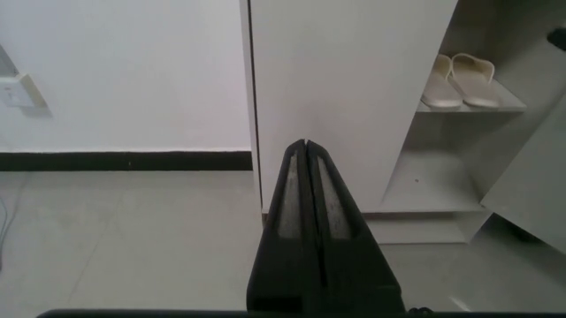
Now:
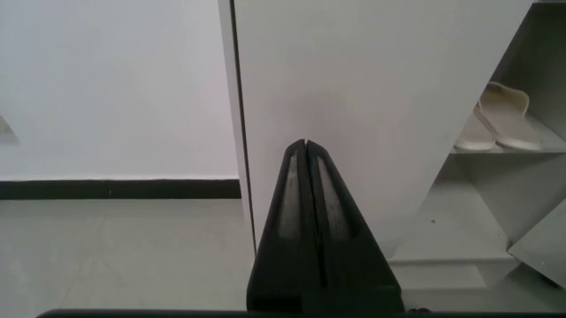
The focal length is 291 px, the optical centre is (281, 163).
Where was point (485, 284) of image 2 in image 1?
[463, 237]
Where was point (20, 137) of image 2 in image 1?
[54, 111]
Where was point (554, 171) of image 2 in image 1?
[514, 128]
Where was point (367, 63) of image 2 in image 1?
[349, 23]
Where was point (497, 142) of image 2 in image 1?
[464, 101]
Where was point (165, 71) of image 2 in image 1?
[184, 49]
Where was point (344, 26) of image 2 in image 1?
out of view
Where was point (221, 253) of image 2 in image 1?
[231, 214]
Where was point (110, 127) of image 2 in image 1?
[133, 101]
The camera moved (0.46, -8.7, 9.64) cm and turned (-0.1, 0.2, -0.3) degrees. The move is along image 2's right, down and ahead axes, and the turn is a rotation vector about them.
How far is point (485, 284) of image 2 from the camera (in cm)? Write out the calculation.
Match in image 1: (463, 237)
Lens distortion: small
With the camera's turn undone = (463, 237) rotated by (0.1, -0.2, 0.3) degrees = (461, 237)
Shift in y = 237 - 284 = -47 px
Pixels from centre = 237 - 163 = 74 px
Depth = (focal length * move down - pixels from centre * move ahead) / shift = (291 * (-8.7) - 74 * 9.64) / (-47) = (-2531.7 - 713.36) / (-47) = -3245.06 / (-47) = 69.0 cm
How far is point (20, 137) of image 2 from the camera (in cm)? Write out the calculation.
Match in image 1: (54, 111)
Lens distortion: small
With the camera's turn undone = (54, 111) rotated by (0.1, -0.2, 0.3) degrees = (53, 109)
Shift in x = 53 - 20 = 33 px
Pixels from centre = 53 - 281 = -228 px
Depth = (focal length * move right - pixels from centre * move ahead) / shift = (291 * 0.46 - (-228) * 9.64) / 33 = (133.86 - (-2197.92)) / 33 = 2331.78 / 33 = 70.7 cm
